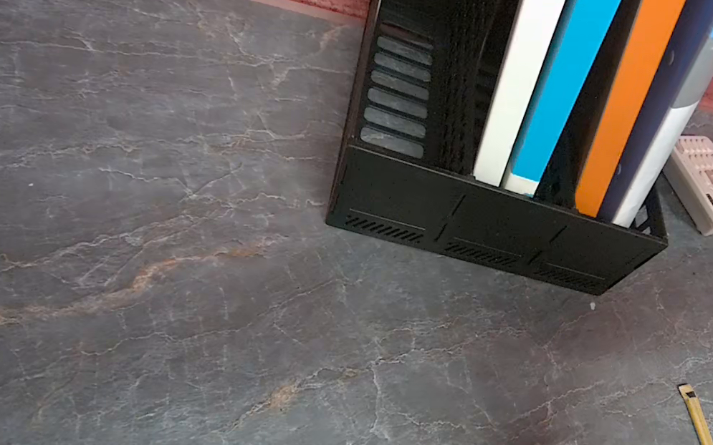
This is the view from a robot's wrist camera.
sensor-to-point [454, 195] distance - 33 centimetres
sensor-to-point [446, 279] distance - 38 centimetres
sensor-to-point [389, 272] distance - 37 centimetres
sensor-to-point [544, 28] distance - 24 centimetres
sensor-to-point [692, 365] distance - 39 centimetres
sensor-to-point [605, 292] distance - 41 centimetres
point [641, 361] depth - 38 centimetres
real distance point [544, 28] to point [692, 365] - 34 centimetres
